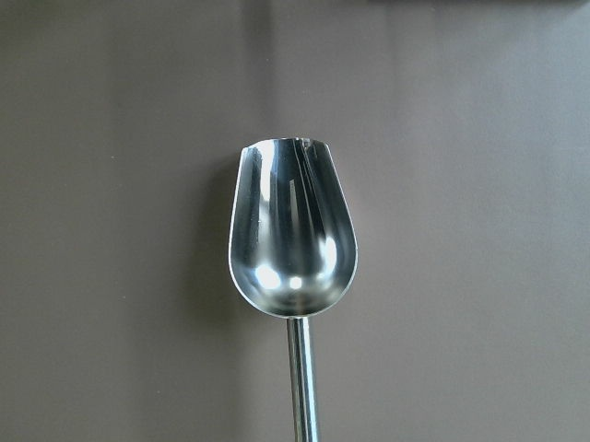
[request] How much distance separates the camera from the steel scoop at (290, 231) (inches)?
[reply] 12.8 inches
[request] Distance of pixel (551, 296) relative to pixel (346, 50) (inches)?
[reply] 10.8 inches
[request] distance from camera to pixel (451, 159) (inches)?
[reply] 14.3 inches
